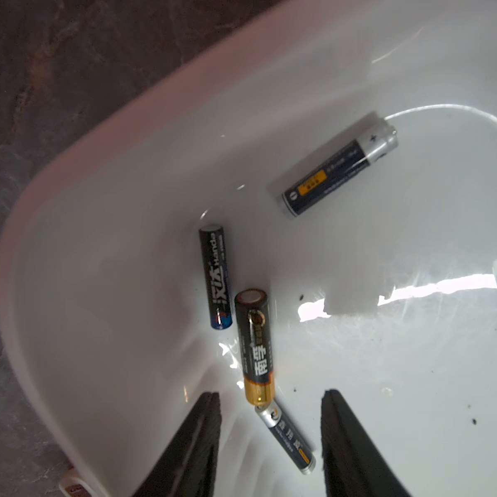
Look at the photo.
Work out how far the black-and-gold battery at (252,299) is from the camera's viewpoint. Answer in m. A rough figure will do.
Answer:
0.11 m
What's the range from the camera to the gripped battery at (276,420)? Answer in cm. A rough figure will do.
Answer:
13 cm
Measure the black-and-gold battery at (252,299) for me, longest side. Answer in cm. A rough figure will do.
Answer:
5 cm
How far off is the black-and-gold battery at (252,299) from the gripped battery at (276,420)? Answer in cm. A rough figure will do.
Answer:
6 cm
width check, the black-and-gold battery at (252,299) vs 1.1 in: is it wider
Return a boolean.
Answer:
False
